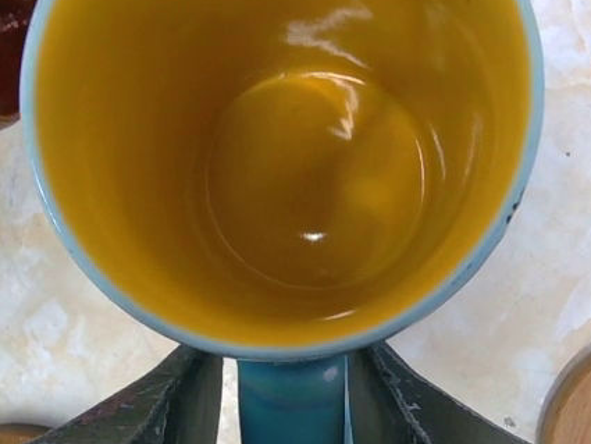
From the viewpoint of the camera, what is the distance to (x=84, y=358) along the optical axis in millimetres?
222

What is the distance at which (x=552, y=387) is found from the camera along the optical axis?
0.207 metres

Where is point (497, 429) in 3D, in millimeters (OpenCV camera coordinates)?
(28, 29, 81)

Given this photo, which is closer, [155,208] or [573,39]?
[155,208]

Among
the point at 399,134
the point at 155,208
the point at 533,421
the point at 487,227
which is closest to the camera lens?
the point at 487,227

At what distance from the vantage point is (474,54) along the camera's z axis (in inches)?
4.40

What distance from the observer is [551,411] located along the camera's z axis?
0.205 metres

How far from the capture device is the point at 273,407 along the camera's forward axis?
104 millimetres

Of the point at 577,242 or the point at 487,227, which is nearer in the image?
the point at 487,227

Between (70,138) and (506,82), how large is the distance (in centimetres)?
7.3

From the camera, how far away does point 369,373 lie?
0.109 meters

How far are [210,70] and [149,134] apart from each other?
2.4cm

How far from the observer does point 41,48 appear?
0.094m

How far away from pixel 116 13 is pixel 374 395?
8.1 centimetres

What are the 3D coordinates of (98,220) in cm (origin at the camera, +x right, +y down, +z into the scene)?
(-3.3, 0.0, 10.1)

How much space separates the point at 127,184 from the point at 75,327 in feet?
0.408

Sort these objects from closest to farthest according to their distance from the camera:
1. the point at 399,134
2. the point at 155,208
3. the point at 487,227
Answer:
the point at 487,227 → the point at 155,208 → the point at 399,134

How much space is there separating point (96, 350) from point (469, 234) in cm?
17.0

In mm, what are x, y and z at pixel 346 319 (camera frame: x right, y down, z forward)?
(8, 16, 97)

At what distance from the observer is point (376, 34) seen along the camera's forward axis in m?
0.139

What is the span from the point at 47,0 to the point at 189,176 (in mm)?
60

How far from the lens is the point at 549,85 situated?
0.214 metres

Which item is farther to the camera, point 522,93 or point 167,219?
point 167,219
